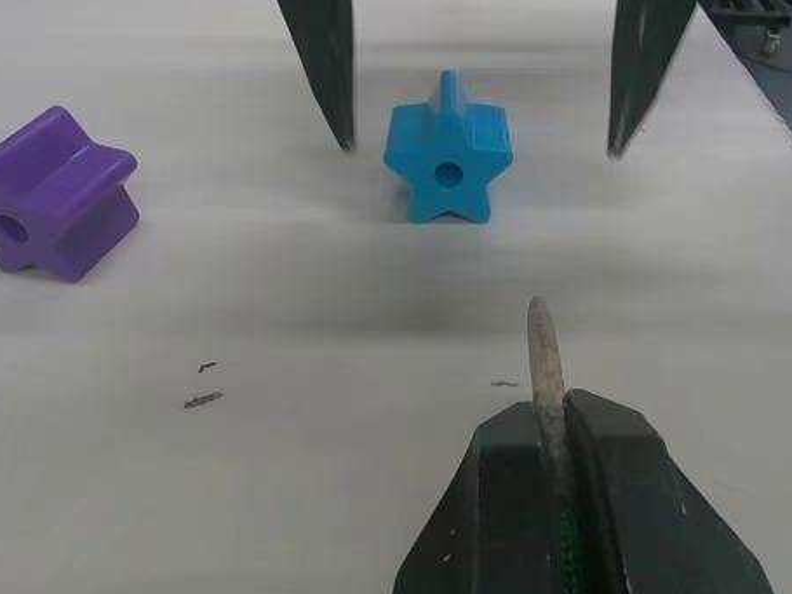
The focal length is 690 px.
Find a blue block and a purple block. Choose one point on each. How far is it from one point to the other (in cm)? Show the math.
Blue block: pixel (446, 141), depth ~ 17.4 cm
Purple block: pixel (47, 201), depth ~ 15.9 cm
Offset across the image ~ 9.4 cm
Depth offset = 17.4 - 15.9 = 1.5 cm
Total distance = sqrt(offset across the image**2 + depth offset**2) = sqrt(9.4**2 + 1.5**2) = 9.5 cm
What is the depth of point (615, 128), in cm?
18.3
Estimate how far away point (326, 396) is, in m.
0.141
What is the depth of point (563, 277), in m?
0.171
